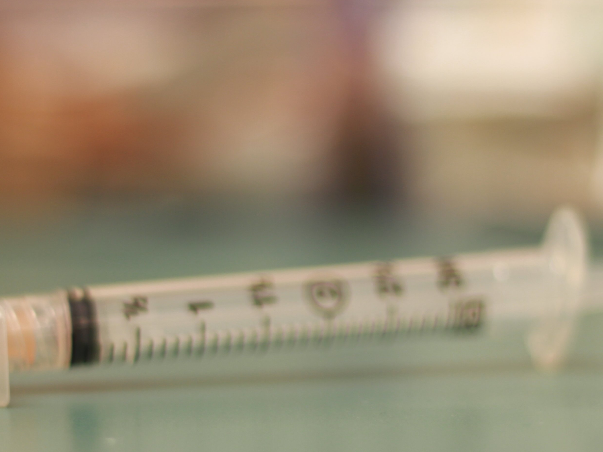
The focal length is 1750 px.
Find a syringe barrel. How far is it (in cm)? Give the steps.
Pixel: (303, 308)
Endpoints: (8, 334), (582, 278)
Apparent size = sqrt((582 - 8)^2 + (334 - 278)^2) = 577 px
Actual size ≈ 7.9 cm
Depth = focal length * actual size / apparent size = 1750 * 7.9 / 577 = 24.0 cm
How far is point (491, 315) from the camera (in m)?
0.246
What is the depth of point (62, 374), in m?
0.235
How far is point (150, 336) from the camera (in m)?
0.233
